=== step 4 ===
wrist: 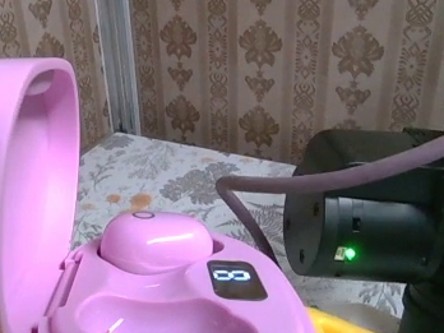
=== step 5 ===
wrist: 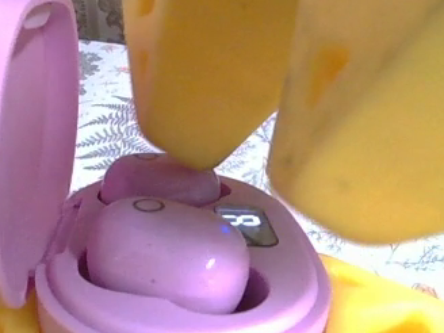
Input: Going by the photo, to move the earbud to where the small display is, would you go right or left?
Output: right
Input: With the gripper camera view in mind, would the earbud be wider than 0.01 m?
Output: yep
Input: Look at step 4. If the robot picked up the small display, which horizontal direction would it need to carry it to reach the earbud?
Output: left
